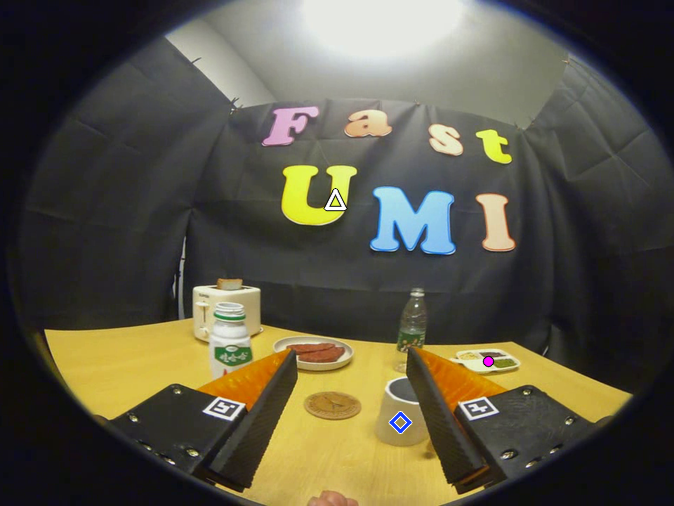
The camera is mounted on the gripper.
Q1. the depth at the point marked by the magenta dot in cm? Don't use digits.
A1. forty-three centimetres

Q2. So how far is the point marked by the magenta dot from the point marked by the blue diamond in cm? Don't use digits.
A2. forty-one centimetres

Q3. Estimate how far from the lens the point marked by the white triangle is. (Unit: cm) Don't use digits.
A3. ninety-five centimetres

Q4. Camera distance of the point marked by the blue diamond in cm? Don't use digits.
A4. nineteen centimetres

